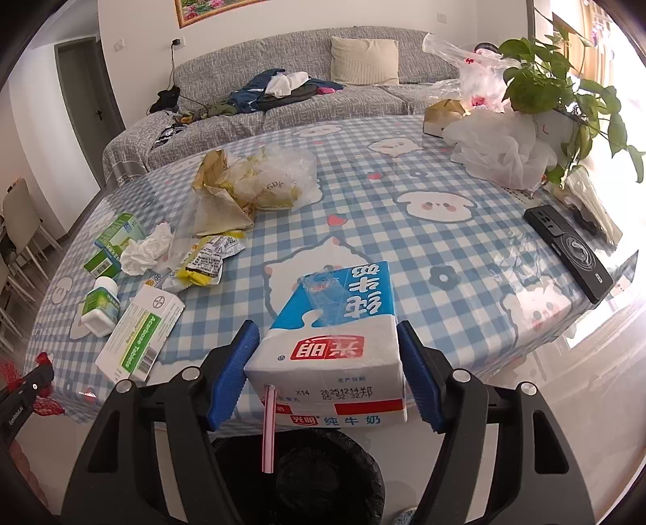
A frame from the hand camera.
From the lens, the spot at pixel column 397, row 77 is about 124 centimeters away.
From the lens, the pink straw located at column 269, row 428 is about 7 centimeters away.
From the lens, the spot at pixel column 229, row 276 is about 25 centimeters away.
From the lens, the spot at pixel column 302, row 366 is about 8 centimeters away.
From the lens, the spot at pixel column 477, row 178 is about 33 centimeters away.
